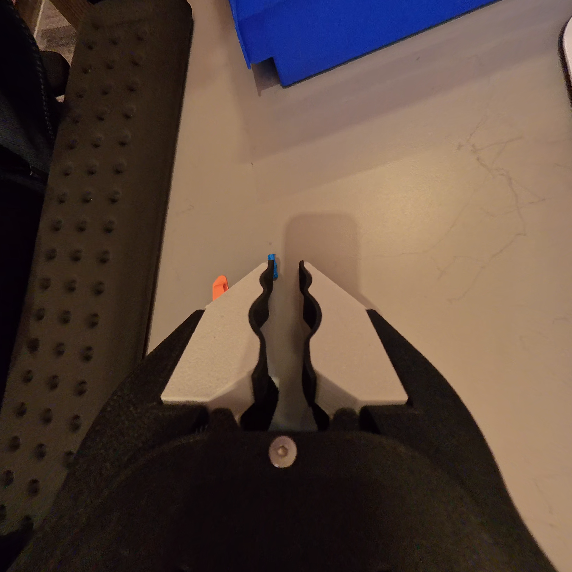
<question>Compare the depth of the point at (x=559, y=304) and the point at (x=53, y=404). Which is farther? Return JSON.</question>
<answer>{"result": "point at (x=53, y=404)"}</answer>
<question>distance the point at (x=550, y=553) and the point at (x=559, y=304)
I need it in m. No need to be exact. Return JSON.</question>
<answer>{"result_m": 0.12}</answer>
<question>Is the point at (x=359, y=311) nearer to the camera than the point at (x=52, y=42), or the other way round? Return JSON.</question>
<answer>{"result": "point at (x=359, y=311)"}</answer>
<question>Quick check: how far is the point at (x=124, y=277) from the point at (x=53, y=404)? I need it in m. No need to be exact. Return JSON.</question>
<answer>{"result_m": 0.09}</answer>
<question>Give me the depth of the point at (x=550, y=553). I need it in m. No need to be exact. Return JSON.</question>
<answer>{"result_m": 0.12}</answer>
